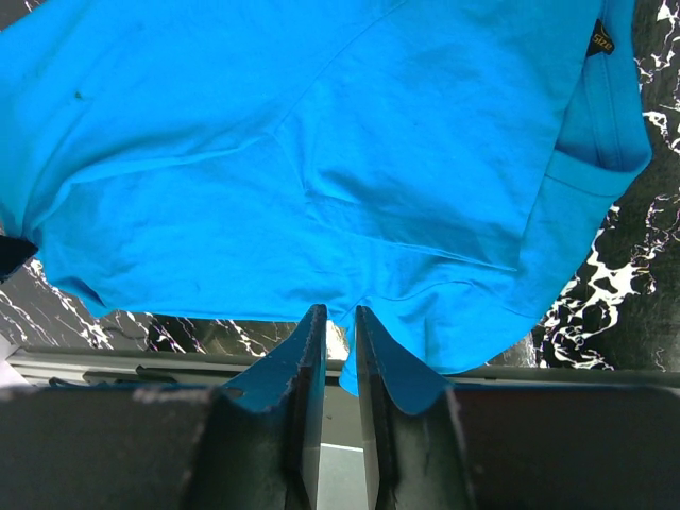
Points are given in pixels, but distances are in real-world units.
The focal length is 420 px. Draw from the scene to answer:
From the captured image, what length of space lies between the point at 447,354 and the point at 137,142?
1.043 feet

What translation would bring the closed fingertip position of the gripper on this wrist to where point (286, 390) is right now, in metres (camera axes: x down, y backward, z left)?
(0.004, 0.074, 0.009)

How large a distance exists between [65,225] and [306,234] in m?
0.283

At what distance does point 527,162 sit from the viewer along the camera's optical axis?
0.812ft

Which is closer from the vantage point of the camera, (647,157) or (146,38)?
(647,157)

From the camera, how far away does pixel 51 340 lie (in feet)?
2.091

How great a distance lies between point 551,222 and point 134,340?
52.3 cm

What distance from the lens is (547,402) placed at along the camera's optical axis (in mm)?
34

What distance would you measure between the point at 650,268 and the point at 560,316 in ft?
0.229

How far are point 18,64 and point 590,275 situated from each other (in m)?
0.458

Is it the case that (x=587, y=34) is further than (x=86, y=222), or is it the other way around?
(x=86, y=222)

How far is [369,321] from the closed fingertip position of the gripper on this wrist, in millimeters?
26

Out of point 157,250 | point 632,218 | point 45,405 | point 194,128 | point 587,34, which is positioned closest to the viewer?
point 45,405

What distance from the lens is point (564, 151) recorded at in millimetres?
241

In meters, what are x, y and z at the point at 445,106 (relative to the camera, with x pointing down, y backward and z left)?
(-0.089, -0.243, -0.059)

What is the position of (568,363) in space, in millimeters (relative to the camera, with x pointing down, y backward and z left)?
(87, -345, -188)

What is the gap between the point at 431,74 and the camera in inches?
9.21

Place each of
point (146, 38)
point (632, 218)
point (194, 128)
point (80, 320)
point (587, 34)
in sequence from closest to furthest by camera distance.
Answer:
1. point (587, 34)
2. point (632, 218)
3. point (146, 38)
4. point (194, 128)
5. point (80, 320)

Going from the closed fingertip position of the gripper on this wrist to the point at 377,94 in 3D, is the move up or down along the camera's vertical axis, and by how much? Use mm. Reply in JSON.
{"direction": "up", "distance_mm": 119}

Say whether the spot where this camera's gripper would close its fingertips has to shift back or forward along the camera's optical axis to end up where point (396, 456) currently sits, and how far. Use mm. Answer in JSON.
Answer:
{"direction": "back", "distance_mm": 95}

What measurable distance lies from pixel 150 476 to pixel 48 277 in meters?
0.577

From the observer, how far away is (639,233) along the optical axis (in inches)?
10.28

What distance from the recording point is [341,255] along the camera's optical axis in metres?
0.341

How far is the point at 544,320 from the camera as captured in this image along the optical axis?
326 mm

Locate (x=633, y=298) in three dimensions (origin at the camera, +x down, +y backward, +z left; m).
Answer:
(0.027, -0.290, -0.204)

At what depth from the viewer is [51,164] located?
377 millimetres

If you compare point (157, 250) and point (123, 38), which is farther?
point (157, 250)
